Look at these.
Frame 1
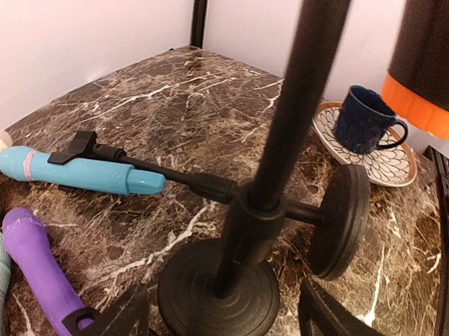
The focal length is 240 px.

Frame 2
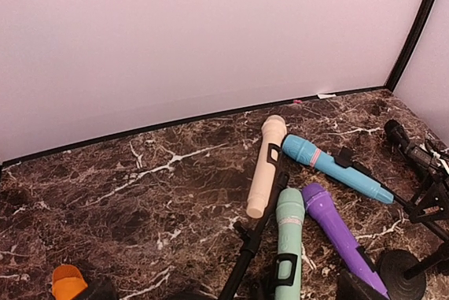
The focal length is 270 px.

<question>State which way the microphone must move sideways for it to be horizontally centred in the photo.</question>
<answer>left</answer>
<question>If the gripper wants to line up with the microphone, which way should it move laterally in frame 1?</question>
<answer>left</answer>
